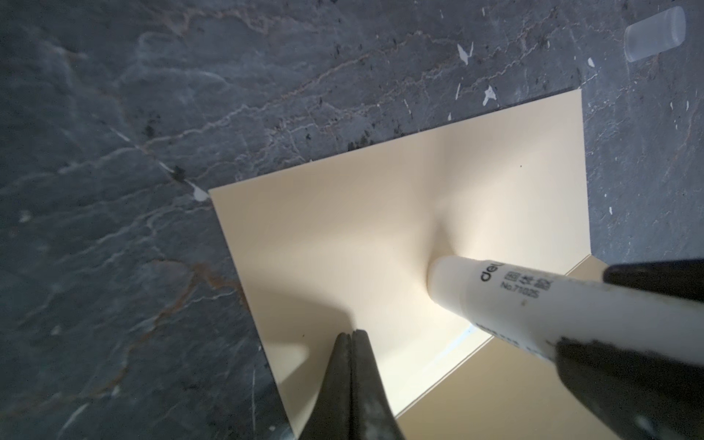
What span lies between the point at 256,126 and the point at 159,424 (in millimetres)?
90

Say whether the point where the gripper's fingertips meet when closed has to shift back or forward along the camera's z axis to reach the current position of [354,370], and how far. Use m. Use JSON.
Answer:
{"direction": "back", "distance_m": 0.019}

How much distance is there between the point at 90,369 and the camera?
6.6 cm

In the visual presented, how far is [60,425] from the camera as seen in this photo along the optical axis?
64 millimetres

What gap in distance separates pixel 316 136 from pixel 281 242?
0.038 m

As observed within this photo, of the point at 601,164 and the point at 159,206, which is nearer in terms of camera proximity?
the point at 159,206

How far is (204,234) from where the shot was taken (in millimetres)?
76

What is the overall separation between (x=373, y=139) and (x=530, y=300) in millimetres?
73

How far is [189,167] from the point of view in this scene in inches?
2.90

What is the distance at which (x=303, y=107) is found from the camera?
0.087 meters

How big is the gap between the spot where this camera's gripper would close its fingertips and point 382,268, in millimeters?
32

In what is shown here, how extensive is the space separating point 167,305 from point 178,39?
73mm

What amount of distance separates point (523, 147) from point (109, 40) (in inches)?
7.06

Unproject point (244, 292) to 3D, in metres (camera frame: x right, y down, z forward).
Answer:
(-0.036, 0.026, 0.081)

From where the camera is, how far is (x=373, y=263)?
0.331ft

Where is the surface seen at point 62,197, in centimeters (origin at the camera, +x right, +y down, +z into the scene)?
(-7.4, -0.2, 6.2)

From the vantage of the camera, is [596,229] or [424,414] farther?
[596,229]

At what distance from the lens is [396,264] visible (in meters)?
0.106

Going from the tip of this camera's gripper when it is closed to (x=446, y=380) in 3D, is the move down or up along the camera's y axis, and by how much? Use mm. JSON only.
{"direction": "down", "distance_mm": 27}

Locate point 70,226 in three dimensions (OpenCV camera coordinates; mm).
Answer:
(-73, 5, 63)

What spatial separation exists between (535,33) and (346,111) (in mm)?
133

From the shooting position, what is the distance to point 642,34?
18.7 cm

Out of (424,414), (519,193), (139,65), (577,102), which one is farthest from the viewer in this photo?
(577,102)

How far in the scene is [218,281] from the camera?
7.8 cm

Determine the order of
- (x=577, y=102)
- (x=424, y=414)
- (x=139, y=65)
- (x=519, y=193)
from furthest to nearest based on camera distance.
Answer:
(x=577, y=102)
(x=519, y=193)
(x=424, y=414)
(x=139, y=65)

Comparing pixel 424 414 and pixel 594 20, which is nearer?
pixel 424 414

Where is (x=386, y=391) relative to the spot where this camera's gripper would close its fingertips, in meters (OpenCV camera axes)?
(0.016, 0.022, 0.011)
